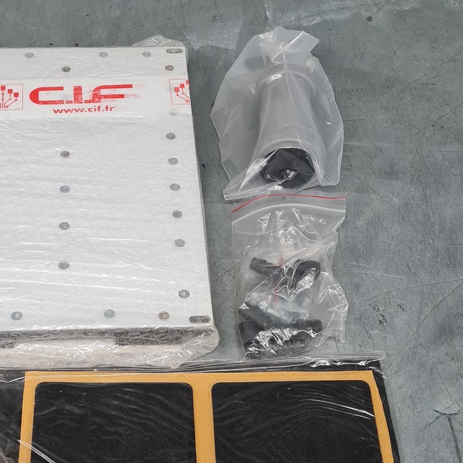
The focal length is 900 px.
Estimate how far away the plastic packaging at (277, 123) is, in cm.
81.3
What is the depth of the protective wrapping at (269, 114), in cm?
81.3
